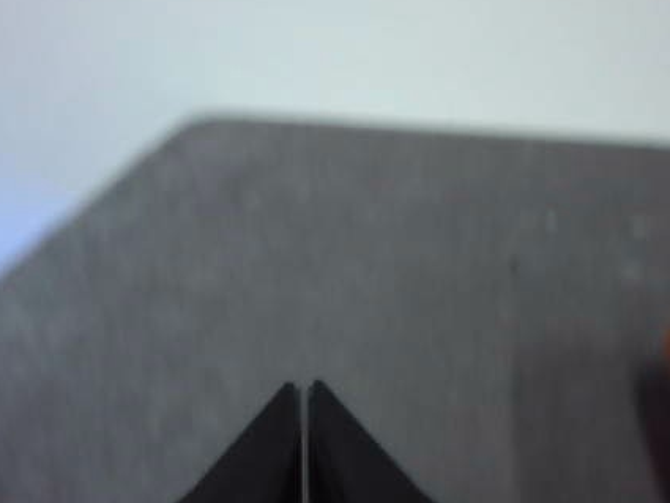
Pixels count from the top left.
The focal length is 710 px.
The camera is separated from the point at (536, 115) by 75.1 cm.
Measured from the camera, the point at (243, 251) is 53.1 cm away.
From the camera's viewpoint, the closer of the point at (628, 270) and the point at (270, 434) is the point at (270, 434).
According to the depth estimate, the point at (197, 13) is 75.4 cm from the camera.
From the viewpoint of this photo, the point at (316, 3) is 73.2 cm away.
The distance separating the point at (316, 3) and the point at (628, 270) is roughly 41.3 cm.
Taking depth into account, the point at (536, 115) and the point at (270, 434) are 70.2 cm apart.
